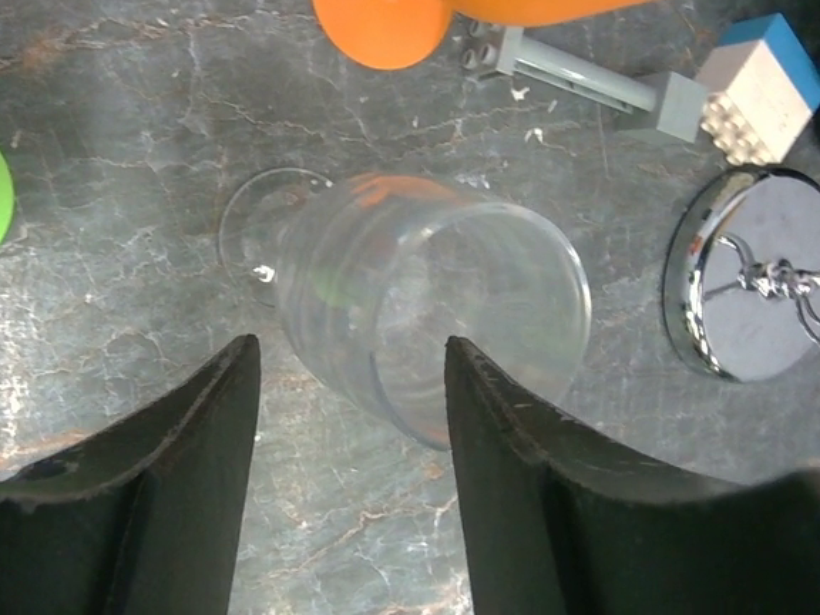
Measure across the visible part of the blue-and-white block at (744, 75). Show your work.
Physical size ≈ 7.6 cm
Opposite edges: (720, 38), (790, 144)
Size in pixels = √((790 - 720)² + (144 - 38)²) = 127 px
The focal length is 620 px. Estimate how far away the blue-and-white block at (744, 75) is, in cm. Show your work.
Distance from the camera = focal length × physical size / size in pixels = 620 × 7.6 / 127 = 37.1 cm
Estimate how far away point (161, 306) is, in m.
0.28
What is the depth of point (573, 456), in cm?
8.0
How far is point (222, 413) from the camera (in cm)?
10.2
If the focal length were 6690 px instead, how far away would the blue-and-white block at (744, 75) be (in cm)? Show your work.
Distance from the camera = focal length × physical size / size in pixels = 6690 × 7.6 / 127 = 400.3 cm
